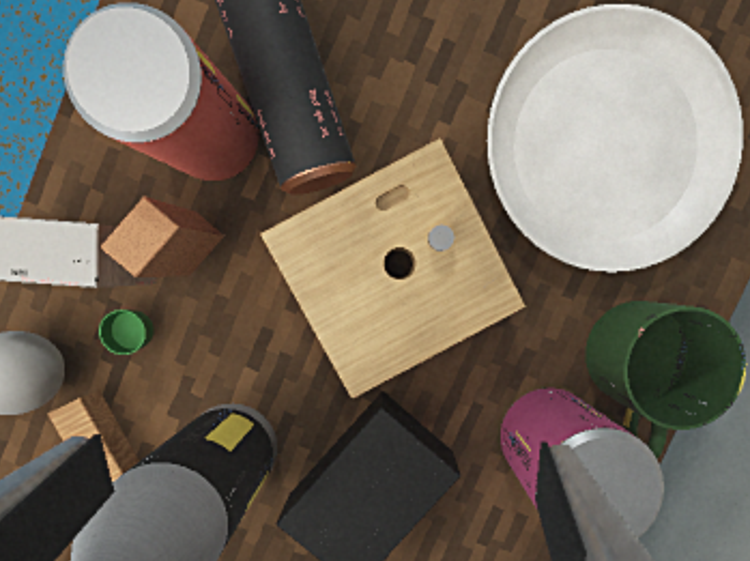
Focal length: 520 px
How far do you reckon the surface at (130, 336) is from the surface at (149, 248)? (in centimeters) Around 11.2 cm
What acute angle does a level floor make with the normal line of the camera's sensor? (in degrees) Around 88°
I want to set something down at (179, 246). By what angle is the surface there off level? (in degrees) Around 90°
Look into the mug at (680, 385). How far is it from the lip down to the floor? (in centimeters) Around 6.3 cm
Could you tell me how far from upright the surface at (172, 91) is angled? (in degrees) Around 89°
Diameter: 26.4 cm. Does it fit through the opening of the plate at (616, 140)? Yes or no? No
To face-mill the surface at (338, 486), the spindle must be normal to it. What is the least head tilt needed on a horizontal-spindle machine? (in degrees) Around 90°
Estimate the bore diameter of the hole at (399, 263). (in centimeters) Around 2.1 cm
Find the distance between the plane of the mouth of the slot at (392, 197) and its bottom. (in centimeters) Around 0.8 cm
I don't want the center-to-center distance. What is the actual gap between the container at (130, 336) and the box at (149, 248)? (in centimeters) Around 4.2 cm
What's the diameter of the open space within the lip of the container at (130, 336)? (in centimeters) Around 3.0 cm
